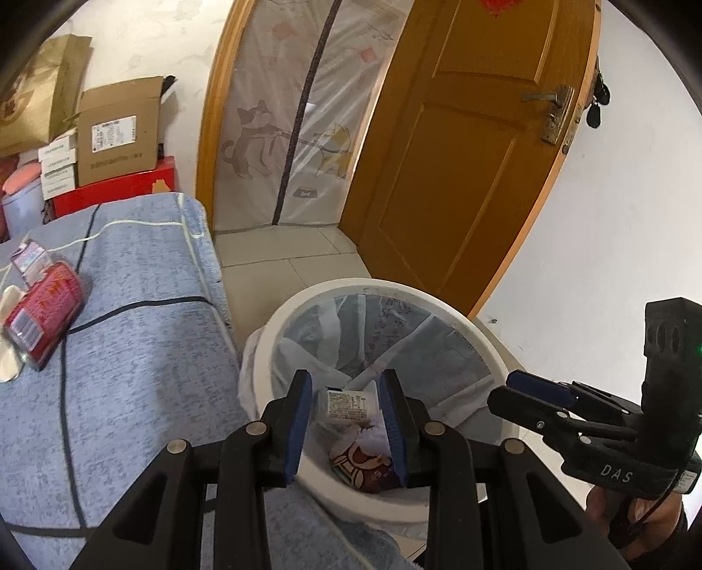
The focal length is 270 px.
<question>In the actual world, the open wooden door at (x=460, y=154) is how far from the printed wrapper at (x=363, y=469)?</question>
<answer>roughly 863 millimetres</answer>
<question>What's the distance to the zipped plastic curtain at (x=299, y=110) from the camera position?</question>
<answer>roughly 971 millimetres</answer>
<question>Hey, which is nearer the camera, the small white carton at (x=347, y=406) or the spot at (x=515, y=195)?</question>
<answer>the small white carton at (x=347, y=406)</answer>
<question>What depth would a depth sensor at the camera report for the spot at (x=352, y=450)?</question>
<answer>roughly 243 millimetres</answer>
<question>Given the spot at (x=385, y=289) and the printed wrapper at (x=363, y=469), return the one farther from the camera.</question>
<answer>the spot at (x=385, y=289)</answer>
